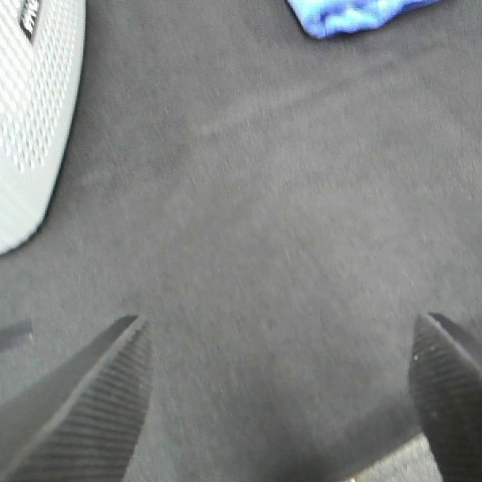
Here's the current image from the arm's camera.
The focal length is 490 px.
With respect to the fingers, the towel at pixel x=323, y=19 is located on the right.
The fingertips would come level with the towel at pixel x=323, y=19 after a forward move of 0.41 metres.
